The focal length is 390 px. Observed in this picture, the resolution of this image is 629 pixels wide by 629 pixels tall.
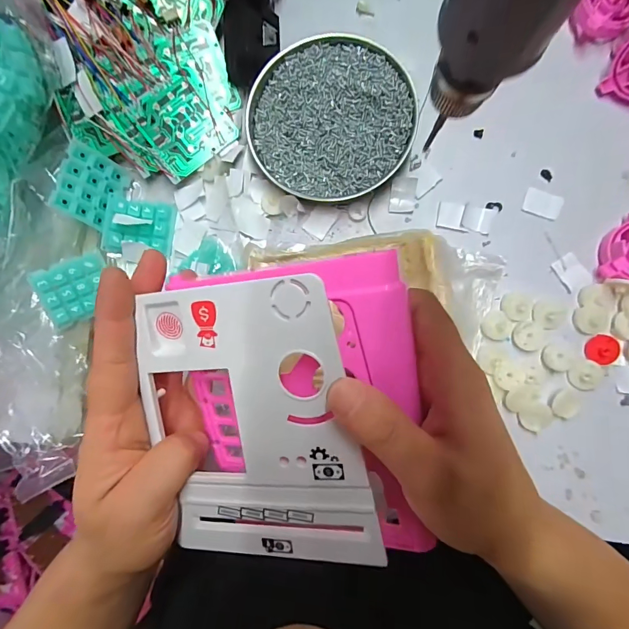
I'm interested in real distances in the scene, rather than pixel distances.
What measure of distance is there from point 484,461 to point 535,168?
26.3cm

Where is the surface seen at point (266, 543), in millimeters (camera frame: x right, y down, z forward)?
(-25, 117, 198)

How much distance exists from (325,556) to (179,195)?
11.61 inches

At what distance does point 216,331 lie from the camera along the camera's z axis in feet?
0.595

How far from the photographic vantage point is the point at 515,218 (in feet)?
1.039

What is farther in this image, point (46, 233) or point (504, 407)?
point (46, 233)

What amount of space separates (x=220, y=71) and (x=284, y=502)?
1.129 feet

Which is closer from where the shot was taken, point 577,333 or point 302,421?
point 302,421

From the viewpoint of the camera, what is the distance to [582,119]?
316 millimetres

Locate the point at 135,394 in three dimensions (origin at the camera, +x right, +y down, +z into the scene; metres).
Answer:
(-0.092, 0.041, 0.198)

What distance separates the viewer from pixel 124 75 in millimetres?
320

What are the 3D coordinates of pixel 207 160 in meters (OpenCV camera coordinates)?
(-0.093, -0.134, 0.336)

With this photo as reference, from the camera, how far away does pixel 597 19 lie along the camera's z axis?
0.308 m

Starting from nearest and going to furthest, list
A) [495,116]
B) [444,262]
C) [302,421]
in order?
[302,421] < [444,262] < [495,116]

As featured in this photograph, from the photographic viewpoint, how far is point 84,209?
31.7 cm

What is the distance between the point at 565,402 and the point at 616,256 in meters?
0.118

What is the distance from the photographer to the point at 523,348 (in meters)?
0.305

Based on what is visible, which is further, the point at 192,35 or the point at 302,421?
the point at 192,35

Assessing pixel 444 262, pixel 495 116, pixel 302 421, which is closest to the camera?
pixel 302 421

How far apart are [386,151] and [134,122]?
0.212 m

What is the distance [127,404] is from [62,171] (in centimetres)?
21.5

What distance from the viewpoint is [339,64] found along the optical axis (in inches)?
12.45

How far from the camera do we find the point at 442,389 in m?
0.174
